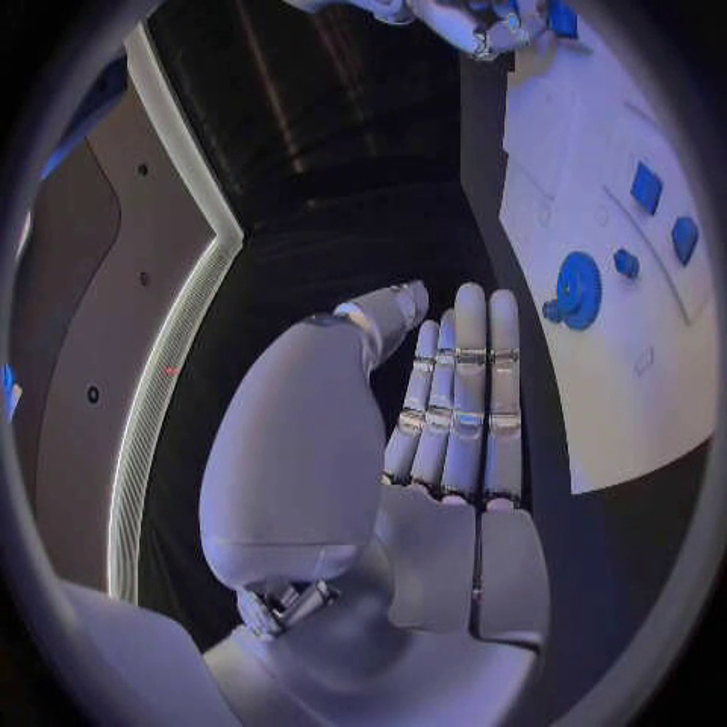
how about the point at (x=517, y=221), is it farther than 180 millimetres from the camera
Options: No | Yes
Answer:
Yes
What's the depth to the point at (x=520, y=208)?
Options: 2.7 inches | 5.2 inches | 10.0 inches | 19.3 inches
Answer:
10.0 inches
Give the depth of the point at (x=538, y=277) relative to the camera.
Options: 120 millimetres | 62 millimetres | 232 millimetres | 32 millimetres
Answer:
232 millimetres
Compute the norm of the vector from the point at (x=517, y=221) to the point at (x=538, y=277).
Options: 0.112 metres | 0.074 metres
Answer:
0.112 metres
